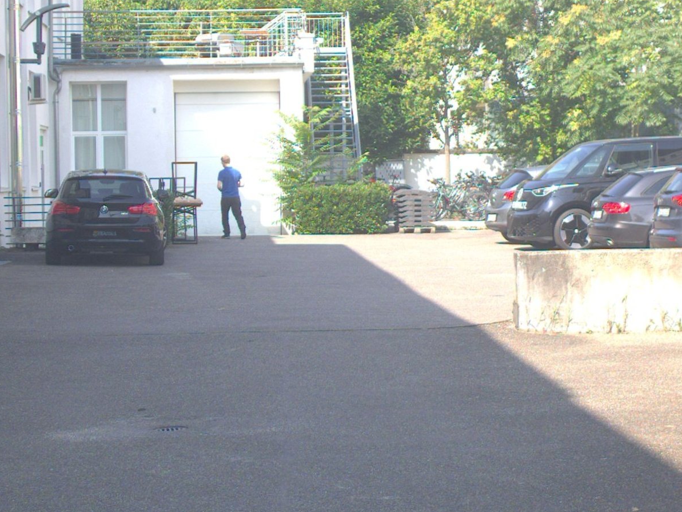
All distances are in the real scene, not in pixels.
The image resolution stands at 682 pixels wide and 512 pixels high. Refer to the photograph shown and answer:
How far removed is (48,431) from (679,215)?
1642 centimetres

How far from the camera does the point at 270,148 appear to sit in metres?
45.5

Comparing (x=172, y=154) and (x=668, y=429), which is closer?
(x=668, y=429)

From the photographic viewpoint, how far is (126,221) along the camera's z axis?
2856cm

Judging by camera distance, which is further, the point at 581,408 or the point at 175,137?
the point at 175,137

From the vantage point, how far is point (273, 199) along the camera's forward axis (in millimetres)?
45530

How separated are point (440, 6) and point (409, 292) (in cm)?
3476

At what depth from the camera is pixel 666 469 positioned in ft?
31.1

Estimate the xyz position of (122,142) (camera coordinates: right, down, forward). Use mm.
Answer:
(-5049, -2592, 45001)

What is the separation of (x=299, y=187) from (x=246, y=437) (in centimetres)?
3393

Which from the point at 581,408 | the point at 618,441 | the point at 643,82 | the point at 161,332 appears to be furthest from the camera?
the point at 643,82

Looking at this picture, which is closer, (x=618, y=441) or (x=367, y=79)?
(x=618, y=441)

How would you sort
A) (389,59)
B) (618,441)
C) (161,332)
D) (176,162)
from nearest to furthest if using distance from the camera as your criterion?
(618,441)
(161,332)
(176,162)
(389,59)

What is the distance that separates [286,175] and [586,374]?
3205cm

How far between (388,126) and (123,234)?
27276 millimetres

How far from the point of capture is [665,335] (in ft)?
52.6

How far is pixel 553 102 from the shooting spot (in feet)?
170

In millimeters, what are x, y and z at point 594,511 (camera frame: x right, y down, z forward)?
(1093, 1095, 8489)

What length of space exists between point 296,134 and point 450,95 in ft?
22.7

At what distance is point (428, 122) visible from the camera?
55.9m

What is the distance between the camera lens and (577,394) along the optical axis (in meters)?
12.7

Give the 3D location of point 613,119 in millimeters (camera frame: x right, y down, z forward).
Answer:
(7099, -3532, 51153)

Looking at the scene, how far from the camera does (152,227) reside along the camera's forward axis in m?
28.7
